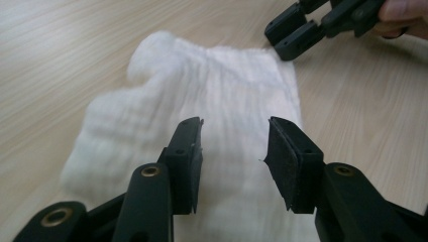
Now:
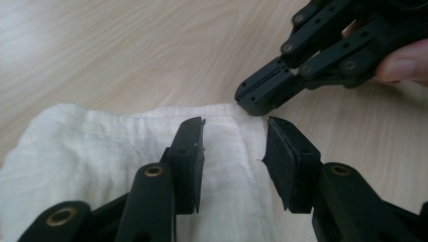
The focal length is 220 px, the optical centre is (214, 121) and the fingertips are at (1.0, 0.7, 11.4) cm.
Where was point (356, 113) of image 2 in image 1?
[367, 66]
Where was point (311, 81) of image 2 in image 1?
[330, 28]
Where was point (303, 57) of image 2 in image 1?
[316, 5]
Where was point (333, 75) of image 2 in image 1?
[346, 21]
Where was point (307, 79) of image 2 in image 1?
[327, 27]
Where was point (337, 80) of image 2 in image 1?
[349, 26]
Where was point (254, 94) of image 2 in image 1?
[286, 40]
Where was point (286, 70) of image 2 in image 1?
[302, 13]
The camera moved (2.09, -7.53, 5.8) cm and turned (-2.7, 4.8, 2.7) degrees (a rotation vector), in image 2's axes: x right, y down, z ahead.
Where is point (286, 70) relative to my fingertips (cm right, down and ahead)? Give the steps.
Same point in image 1: (302, 13)
Lens distortion: small
With the camera's turn undone = (302, 13) rotated by (2.7, -4.8, -2.7) degrees = (278, 0)
Shift in y = 0 - 70 = -70 px
Pixels from centre = 0 - 121 = -121 px
Depth = (focal length · move down - pixels from centre · move ahead) / shift = (220 · (-7.53) - (-121) · 5.8) / (-70) = (-1656.6 - (-701.8)) / (-70) = -954.8 / (-70) = 13.6 cm
Right of the camera = (x - centre x) · depth / focal length = (286 - 214) · 13.6 / 220 = 4.5 cm
Down from the camera = (y - centre y) · depth / focal length = (70 - 121) · 13.6 / 220 = -3.2 cm
Offset = (right, down, depth) - fingertips = (4.5, -3.2, 13.6) - (1.0, 0.7, 11.4) = (3.5, -3.9, 2.2) cm
Between the fingers? no
